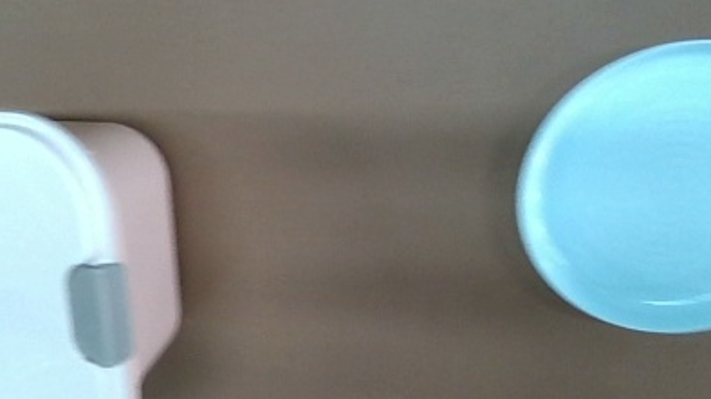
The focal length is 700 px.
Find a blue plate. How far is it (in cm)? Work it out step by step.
Location: (677, 179)
Endpoints: (675, 44), (675, 331)
Apparent span = 331 - 44 = 287 px
True span: about 18.3 cm
Distance from the camera = focal length * true span / apparent span = 700 * 18.3 / 287 = 44.6 cm
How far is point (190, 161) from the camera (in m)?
0.541
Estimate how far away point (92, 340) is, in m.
0.430
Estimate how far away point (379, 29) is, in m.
0.464
